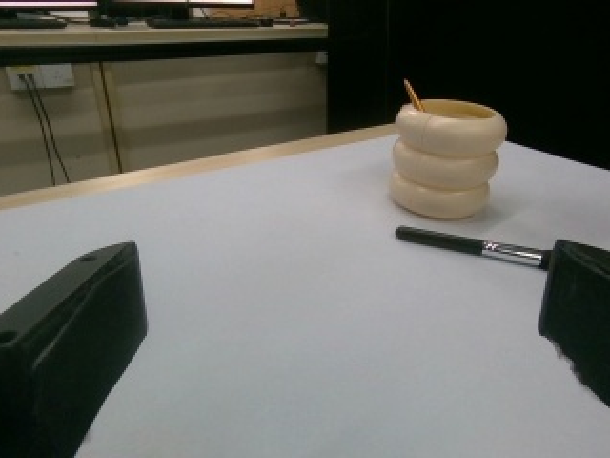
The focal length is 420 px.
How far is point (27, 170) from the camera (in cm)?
132.5
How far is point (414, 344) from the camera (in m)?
0.26
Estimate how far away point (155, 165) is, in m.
1.60
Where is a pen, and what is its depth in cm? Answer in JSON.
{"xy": [530, 256], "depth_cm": 34.0}
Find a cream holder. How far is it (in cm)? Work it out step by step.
Location: (452, 136)
Edge pixels: (393, 152), (497, 165)
Apparent size = √((497 - 393)² + (165 - 152)²) = 105 px
Real size ≈ 9.8 cm
Depth = focal length · real size / apparent size = 420 · 9.8 / 105 = 39.2 cm
